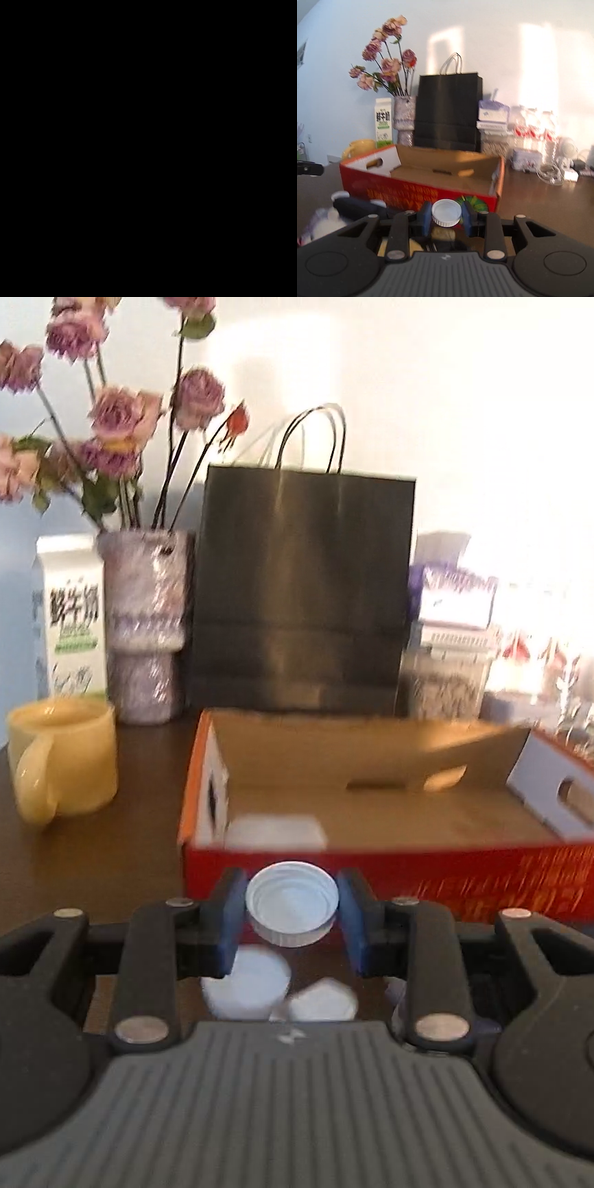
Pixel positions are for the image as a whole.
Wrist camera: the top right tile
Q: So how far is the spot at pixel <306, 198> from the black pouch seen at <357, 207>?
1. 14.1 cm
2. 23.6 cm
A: 2.
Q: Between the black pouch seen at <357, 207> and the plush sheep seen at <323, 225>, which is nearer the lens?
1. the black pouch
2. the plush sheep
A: 2.
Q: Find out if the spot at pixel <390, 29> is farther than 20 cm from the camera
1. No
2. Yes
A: 2.
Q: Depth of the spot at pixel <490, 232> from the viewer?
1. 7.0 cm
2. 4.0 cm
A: 1.
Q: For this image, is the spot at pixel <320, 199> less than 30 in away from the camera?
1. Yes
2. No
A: 1.
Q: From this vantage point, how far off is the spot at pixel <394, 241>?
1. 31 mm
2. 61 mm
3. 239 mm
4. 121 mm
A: 2.
